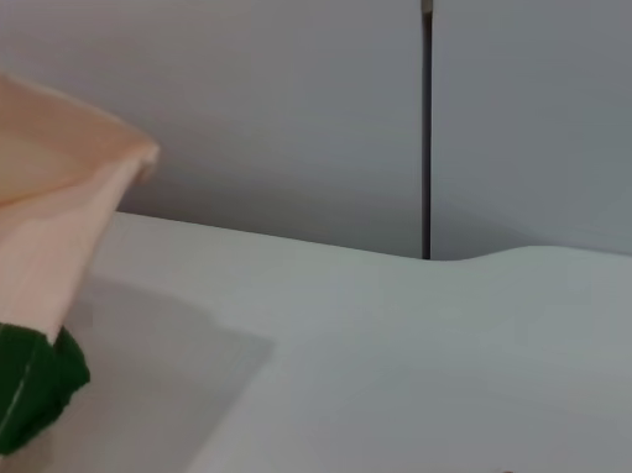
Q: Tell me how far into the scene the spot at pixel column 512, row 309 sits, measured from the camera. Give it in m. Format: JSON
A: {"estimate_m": 0.381}
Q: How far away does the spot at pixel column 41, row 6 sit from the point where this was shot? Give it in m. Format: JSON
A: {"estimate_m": 0.414}
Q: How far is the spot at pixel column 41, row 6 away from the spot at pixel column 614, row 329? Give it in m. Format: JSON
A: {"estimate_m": 0.343}
